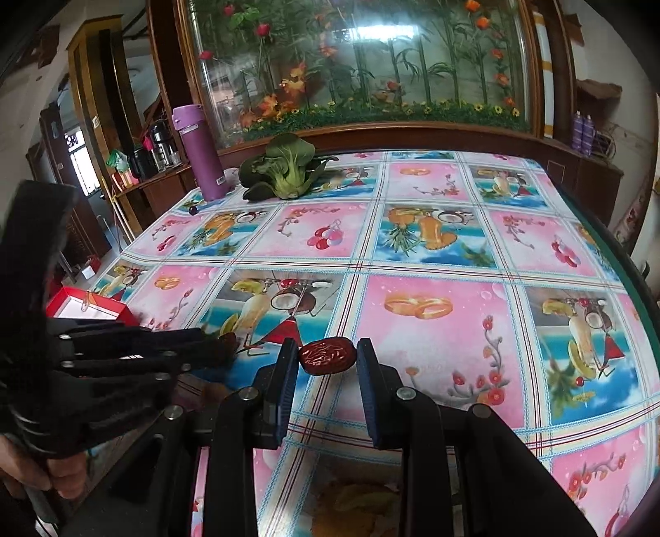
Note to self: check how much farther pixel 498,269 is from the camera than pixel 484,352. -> Estimated 5.3 centimetres.
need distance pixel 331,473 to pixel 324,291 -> Roughly 14.5 centimetres in a straight line.
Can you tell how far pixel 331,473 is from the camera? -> Estimated at 11.0 centimetres.
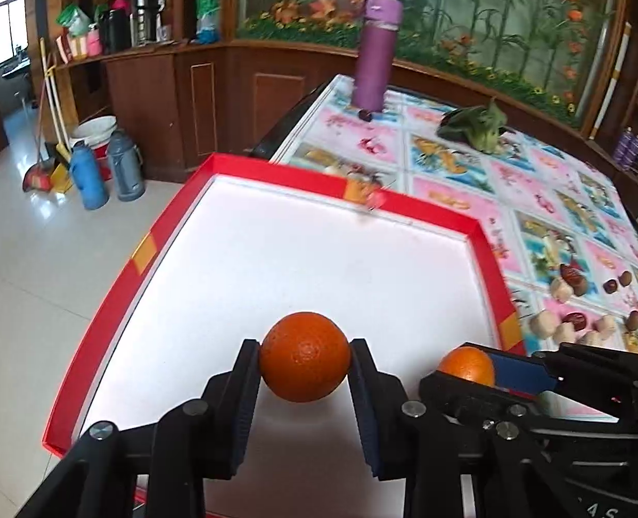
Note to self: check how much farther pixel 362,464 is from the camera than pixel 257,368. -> Estimated 3.5 centimetres.
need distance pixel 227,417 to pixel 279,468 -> Roughly 8.6 centimetres in a straight line.
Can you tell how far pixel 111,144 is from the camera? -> Estimated at 120.8 centimetres.
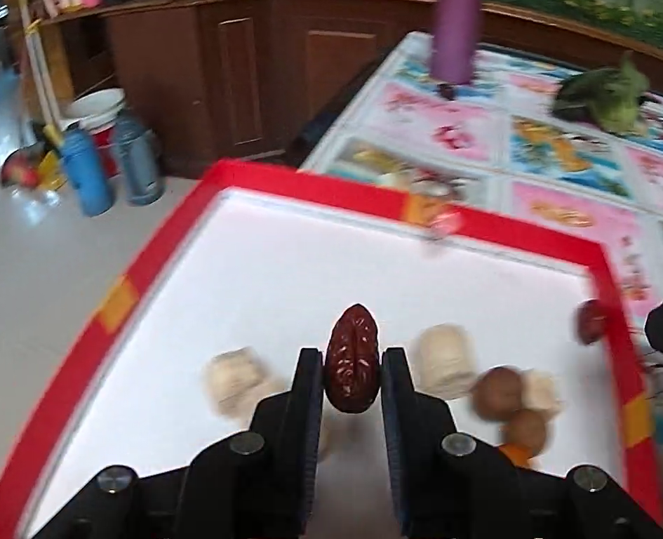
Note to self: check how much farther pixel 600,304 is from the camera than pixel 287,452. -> Estimated 13.8 centimetres.
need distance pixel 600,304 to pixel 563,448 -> Roughly 9.4 centimetres in a straight line.
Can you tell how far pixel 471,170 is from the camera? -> Estimated at 34.9 centimetres.
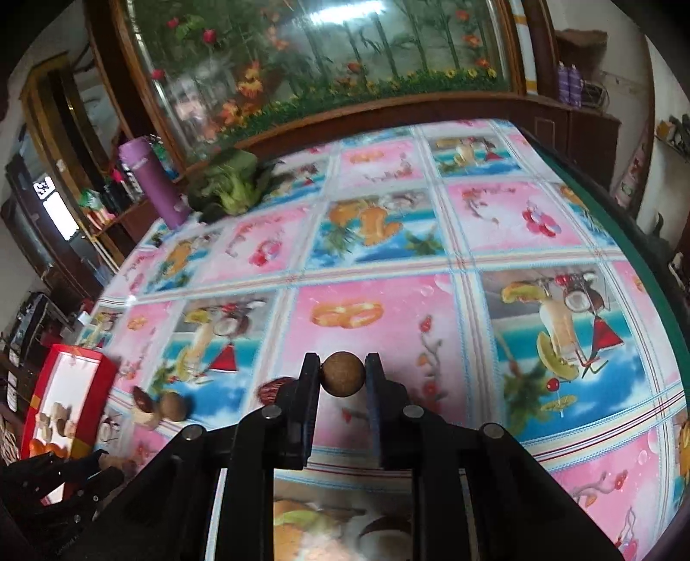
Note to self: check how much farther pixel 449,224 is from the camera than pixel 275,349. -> Estimated 4.3 centimetres.
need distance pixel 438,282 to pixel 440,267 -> Roughly 1.6 centimetres in a straight line.
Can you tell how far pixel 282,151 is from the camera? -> Estimated at 110.3 centimetres.
